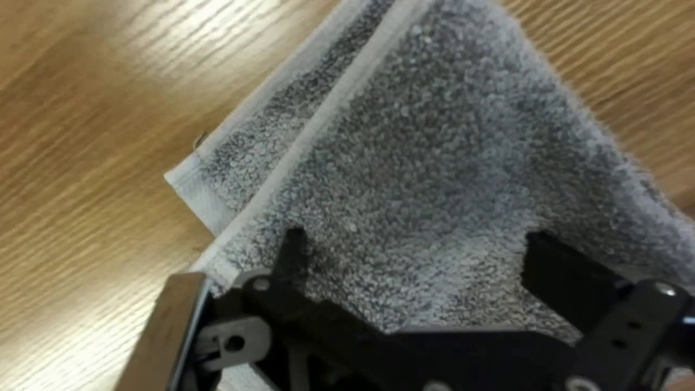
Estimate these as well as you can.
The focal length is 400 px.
Q1. How far is the surface at x=532, y=195 from me, looking through this camera?
A1. 15.0 cm

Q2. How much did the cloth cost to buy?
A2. Can't tell from the photo

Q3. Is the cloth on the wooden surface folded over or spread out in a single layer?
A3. Folded over

Q4. When you look at this picture and think about how far things are from the camera, which would you say is nearer, the surface at x=410, y=64 or the surface at x=121, y=57?
A4. the surface at x=410, y=64

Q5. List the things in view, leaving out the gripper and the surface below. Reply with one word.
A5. Towel

Q6. The surface at x=45, y=343 is how far from the grey towel at pixel x=434, y=152?
A6. 21.8 cm

Q7. Find the depth of the grey towel at pixel x=434, y=152.
A7. 14.5 cm

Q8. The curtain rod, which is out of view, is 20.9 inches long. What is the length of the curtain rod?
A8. 20.9 inches

